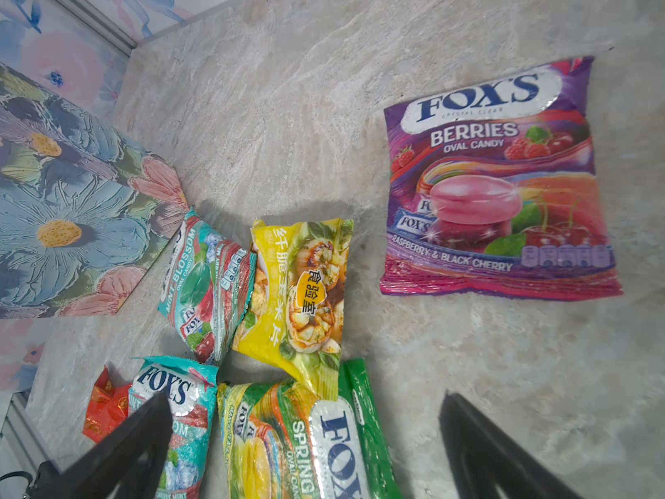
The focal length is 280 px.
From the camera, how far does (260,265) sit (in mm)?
258

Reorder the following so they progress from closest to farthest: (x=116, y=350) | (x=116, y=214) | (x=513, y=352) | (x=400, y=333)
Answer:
(x=513, y=352), (x=400, y=333), (x=116, y=214), (x=116, y=350)

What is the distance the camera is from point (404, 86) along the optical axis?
266 millimetres

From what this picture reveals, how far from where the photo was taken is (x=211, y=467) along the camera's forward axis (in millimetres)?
273

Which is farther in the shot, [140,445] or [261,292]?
[261,292]

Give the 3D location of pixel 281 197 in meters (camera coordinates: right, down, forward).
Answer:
(-0.058, -0.054, 0.304)

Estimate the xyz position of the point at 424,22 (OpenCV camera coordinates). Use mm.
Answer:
(85, -199, 270)

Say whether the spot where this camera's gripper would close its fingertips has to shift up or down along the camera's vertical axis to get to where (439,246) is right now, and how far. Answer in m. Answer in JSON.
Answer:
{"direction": "up", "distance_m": 0.052}

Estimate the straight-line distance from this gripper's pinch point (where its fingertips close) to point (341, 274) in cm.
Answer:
12.9

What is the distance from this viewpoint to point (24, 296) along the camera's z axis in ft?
0.90

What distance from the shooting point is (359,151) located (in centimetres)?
27.3

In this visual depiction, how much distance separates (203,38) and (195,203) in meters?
0.28

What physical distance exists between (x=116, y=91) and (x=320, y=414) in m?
0.77

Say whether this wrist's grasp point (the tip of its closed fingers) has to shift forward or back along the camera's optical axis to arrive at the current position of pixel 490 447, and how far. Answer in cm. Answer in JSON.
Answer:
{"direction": "back", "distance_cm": 1.8}

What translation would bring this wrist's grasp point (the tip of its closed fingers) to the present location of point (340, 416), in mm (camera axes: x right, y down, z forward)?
(15, 66, 117)

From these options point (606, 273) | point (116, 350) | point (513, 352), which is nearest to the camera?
point (606, 273)

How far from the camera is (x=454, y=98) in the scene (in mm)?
213

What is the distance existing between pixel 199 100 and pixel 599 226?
46.9 cm

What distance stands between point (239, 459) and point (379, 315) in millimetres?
164

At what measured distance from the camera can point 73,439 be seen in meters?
0.39

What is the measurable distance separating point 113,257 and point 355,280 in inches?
12.14

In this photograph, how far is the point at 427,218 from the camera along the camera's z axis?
8.06 inches

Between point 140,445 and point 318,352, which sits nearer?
point 140,445

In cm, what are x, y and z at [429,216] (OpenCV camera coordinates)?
(6.6, -2.1, 20.4)

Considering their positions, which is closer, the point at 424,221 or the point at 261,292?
the point at 424,221

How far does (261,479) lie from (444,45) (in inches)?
14.74

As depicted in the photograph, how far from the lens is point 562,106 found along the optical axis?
0.19m
